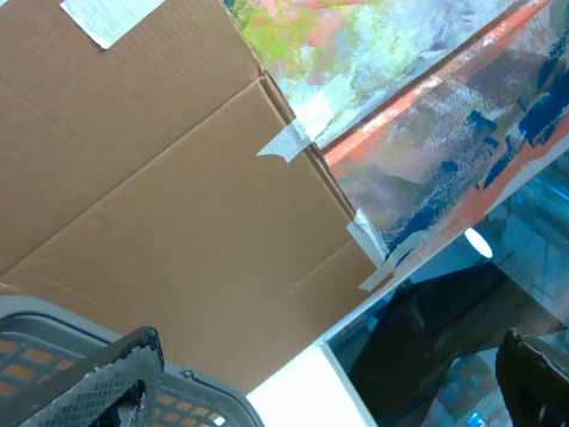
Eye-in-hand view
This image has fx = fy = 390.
how far is the cardboard box at (160,178) off the gripper centerline, left or right? (in cm) Roughly is fine.
21 centimetres to the left
Along the line the hand is pointing, how far ahead of the fingertips does the cardboard box at (160,178) lie? (in cm) Roughly is fine.
38 centimetres
